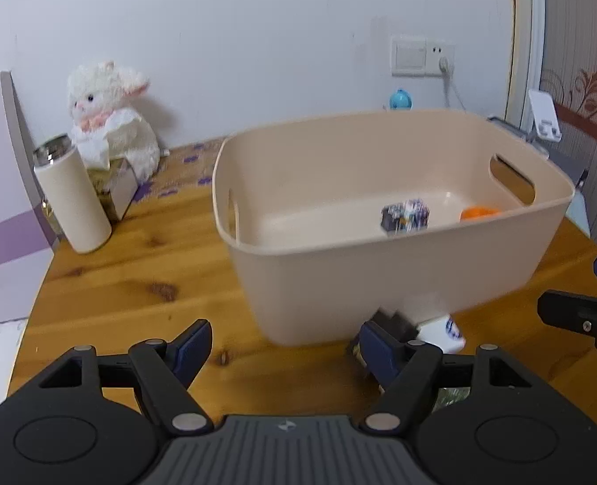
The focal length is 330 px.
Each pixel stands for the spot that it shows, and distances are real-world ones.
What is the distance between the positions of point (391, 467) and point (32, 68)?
74.7cm

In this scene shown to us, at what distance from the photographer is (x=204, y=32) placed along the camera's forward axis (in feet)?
1.625

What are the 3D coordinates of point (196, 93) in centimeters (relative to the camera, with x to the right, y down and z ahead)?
(-19.4, -28.8, 56.6)

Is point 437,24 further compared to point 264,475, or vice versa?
point 437,24

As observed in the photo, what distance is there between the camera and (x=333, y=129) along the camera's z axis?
13.38 inches

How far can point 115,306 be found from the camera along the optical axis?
305 mm

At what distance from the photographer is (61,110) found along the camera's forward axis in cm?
48.9

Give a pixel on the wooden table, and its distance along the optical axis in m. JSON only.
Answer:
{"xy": [132, 285], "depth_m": 0.328}

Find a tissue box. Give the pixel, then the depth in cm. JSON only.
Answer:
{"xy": [118, 186], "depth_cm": 43.0}

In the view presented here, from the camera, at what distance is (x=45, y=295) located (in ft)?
1.053

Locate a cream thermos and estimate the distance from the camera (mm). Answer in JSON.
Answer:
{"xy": [72, 197], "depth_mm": 330}

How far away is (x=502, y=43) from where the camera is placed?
0.622m

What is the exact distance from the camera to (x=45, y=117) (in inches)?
19.00

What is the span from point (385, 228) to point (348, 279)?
183 mm

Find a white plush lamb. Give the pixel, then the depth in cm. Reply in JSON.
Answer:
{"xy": [110, 113], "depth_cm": 44.3}

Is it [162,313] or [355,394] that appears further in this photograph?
[162,313]

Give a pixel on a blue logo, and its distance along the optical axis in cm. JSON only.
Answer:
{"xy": [441, 334], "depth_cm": 24.0}

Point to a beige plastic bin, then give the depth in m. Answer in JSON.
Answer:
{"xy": [374, 276], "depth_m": 0.196}

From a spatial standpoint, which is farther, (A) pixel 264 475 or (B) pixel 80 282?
(B) pixel 80 282

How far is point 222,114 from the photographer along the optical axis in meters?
0.608

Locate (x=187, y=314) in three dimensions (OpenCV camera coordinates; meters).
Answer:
(-0.105, 0.068, 0.295)

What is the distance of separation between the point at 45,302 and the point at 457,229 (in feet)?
1.424

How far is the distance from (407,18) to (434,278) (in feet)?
2.056
